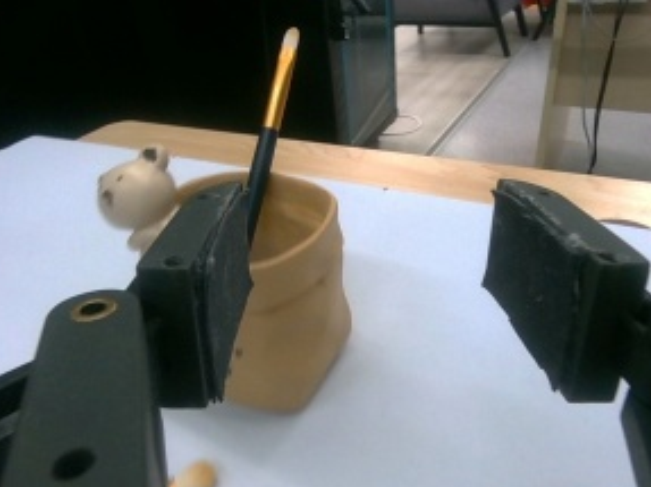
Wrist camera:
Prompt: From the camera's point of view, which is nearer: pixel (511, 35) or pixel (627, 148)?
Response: pixel (627, 148)

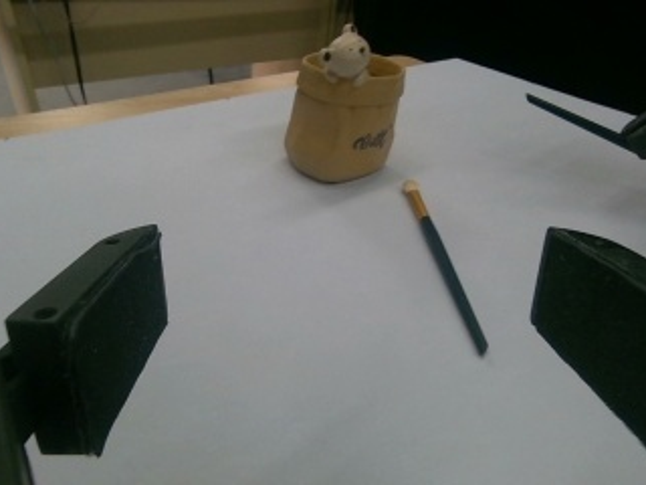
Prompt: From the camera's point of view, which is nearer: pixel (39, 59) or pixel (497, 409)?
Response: pixel (497, 409)

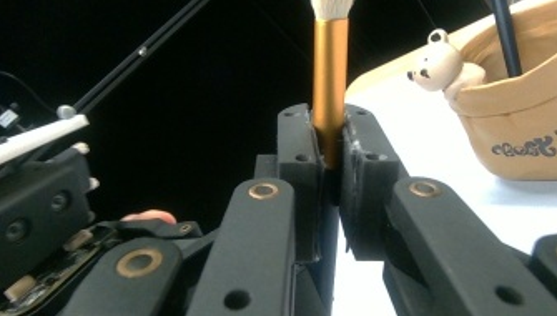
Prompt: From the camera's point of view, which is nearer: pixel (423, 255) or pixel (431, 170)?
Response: pixel (423, 255)

